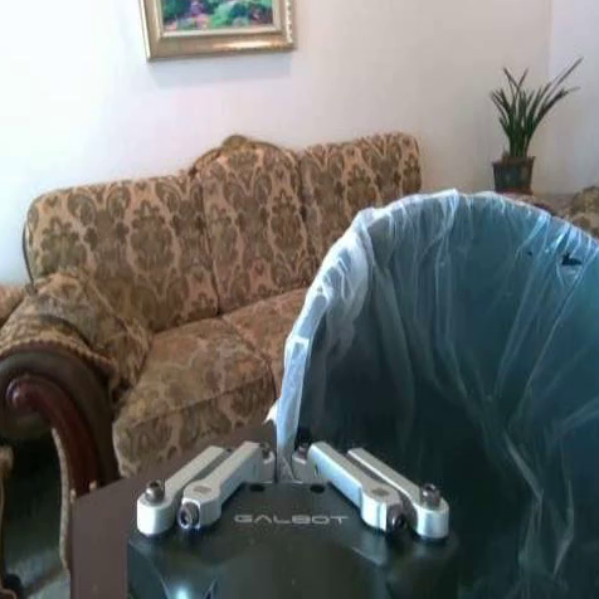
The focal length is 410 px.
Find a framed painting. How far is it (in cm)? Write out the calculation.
Location: (185, 25)
Edges: (143, 27), (292, 21)
Apparent span = √((292 − 143)² + (27 − 21)²) = 149 px
True span ≈ 81.0 cm
Distance from the camera = focal length × true span / apparent span = 410 × 81.0 / 149 = 222.9 cm
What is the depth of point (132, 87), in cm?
202.4
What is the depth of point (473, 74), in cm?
283.2
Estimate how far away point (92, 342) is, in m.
1.343
